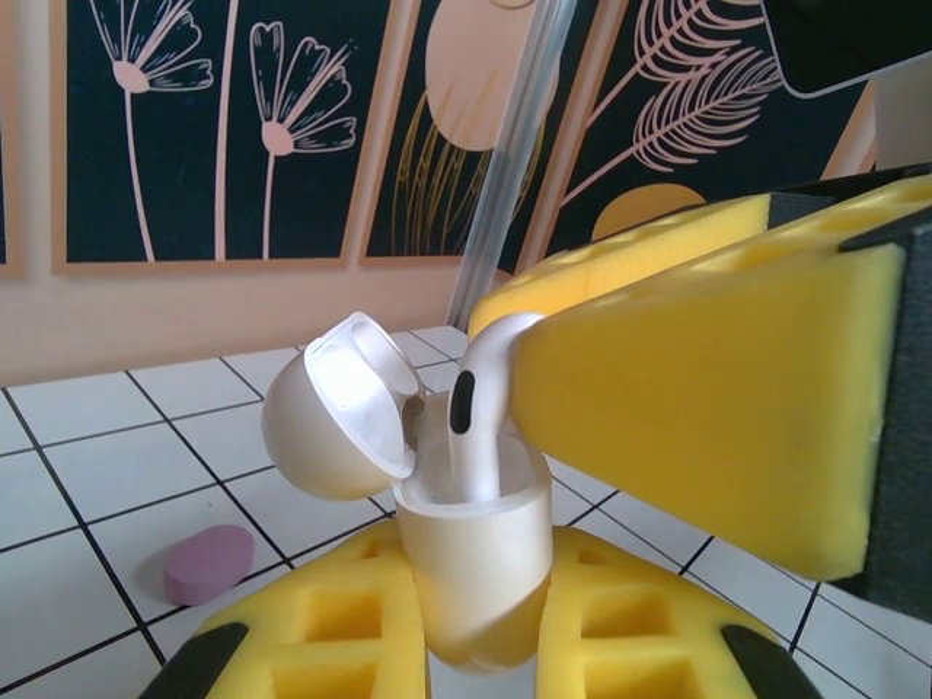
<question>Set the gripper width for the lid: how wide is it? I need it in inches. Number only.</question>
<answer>0.8</answer>
